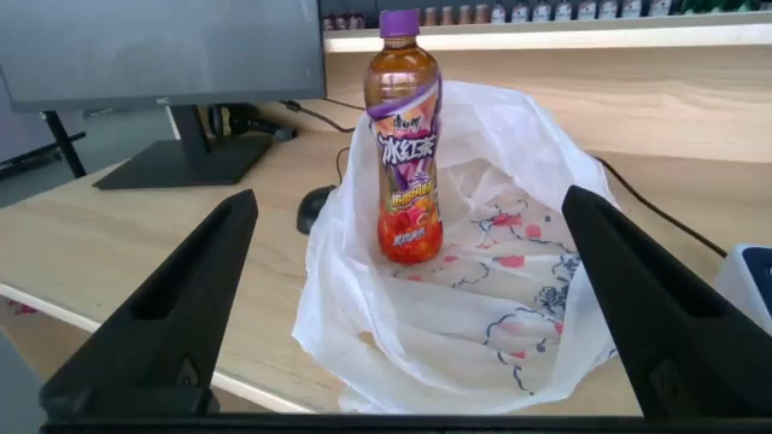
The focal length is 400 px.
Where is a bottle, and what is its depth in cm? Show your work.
Location: (403, 78)
Edge pixels: (376, 137), (437, 136)
Size in pixels = sqrt((437 - 376)^2 + (137 - 136)^2) = 61 px
True size ≈ 5.1 cm
Distance from the camera = focal length * true size / size in pixels = 400 * 5.1 / 61 = 33.4 cm
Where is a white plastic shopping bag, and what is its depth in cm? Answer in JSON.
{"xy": [467, 332], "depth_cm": 30.5}
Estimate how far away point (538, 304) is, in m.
0.331
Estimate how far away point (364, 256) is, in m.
0.336
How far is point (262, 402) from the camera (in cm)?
27.5
